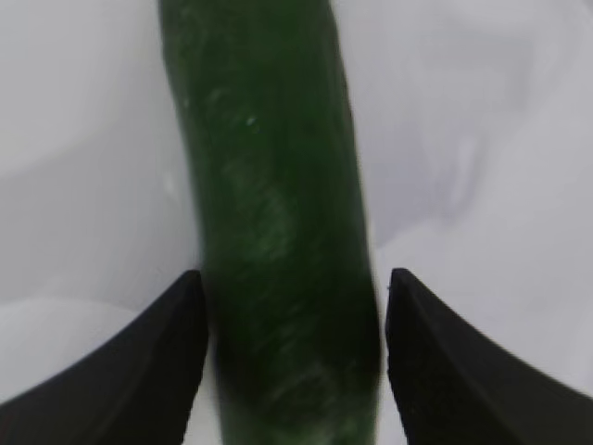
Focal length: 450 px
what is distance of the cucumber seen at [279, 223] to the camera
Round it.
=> ~0.09 meters
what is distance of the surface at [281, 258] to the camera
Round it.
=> ~0.09 meters
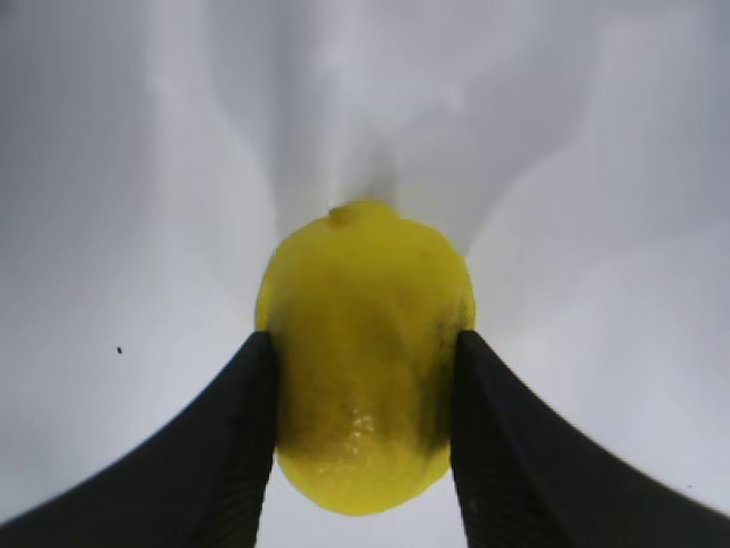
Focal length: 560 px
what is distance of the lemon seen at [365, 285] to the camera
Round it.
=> ~0.11 meters
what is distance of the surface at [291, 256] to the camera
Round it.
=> ~0.11 meters
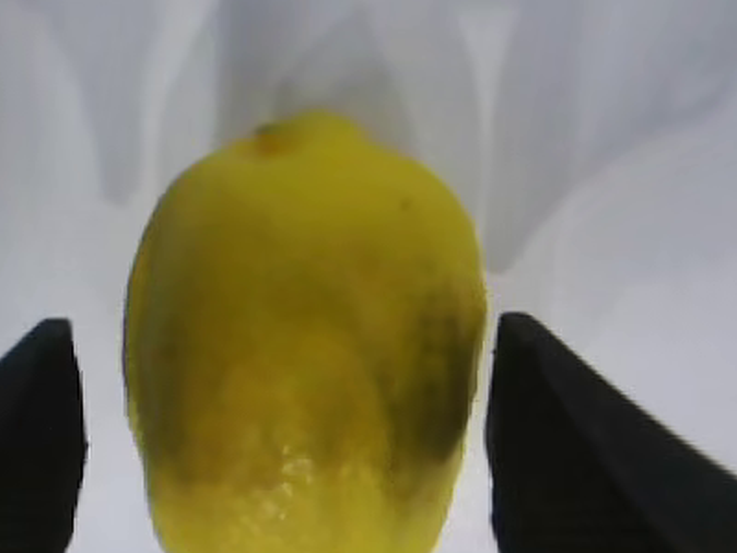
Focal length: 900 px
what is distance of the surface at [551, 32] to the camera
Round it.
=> ~0.12 meters
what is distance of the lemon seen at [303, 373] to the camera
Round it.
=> ~0.11 meters
